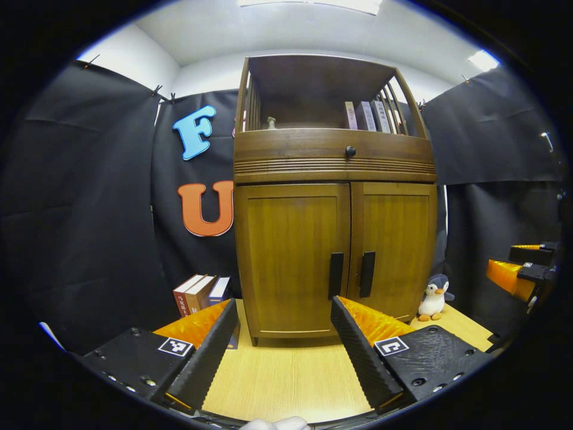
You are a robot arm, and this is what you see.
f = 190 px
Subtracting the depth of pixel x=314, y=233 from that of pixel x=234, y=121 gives 42 centimeters.
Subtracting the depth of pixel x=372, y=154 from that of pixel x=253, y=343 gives 8 centimeters.
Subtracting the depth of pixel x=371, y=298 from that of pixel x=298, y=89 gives 19 centimeters.
